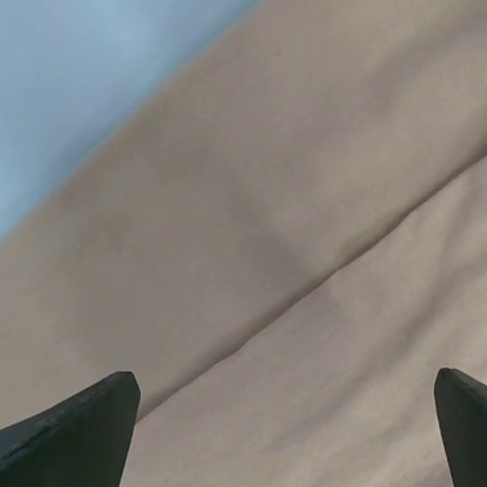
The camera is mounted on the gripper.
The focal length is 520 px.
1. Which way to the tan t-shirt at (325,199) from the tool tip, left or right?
Looks like right.
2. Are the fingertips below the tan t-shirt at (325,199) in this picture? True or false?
True.
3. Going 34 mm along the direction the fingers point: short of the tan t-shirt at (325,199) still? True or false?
true
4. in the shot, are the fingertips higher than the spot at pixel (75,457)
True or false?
True.
